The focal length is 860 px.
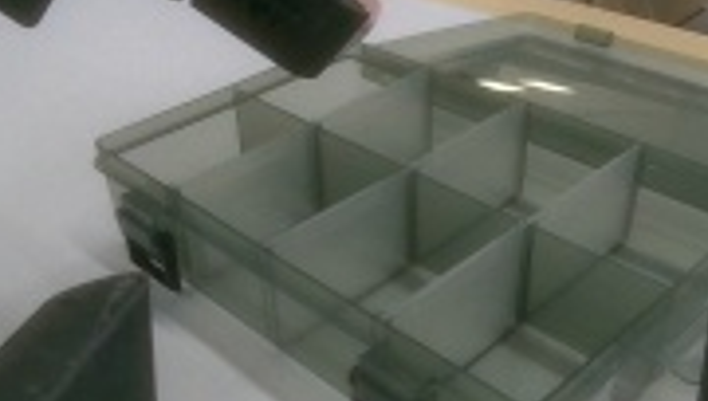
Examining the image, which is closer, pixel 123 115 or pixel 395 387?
pixel 395 387

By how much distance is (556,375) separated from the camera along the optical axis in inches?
10.13

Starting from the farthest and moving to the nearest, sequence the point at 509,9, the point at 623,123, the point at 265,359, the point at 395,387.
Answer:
1. the point at 509,9
2. the point at 623,123
3. the point at 265,359
4. the point at 395,387

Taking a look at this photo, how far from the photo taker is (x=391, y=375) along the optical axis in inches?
8.51

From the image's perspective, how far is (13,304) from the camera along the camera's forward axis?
0.984 feet

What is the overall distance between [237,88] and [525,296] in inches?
5.81

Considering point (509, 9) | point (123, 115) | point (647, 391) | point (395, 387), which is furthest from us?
point (509, 9)

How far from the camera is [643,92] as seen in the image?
40.9 cm

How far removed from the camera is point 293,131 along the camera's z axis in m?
0.309

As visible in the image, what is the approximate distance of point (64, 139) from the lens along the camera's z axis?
1.323 ft

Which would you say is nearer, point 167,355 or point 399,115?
point 167,355

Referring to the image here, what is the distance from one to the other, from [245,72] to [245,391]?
0.235 meters

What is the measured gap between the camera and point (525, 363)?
26.3cm

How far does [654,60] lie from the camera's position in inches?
16.79

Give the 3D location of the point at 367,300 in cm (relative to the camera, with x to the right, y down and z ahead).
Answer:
(0.5, 3.5, 29.3)

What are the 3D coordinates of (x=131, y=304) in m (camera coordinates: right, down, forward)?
(-0.023, 0.011, 0.089)

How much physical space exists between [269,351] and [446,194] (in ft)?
0.251

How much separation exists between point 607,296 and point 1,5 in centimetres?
17.6

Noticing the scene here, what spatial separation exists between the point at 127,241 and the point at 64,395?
0.781 ft

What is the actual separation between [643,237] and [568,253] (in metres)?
0.074

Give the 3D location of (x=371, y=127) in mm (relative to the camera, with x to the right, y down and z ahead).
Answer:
(7, -28, 340)

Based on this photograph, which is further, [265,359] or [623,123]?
[623,123]

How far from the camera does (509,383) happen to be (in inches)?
10.06
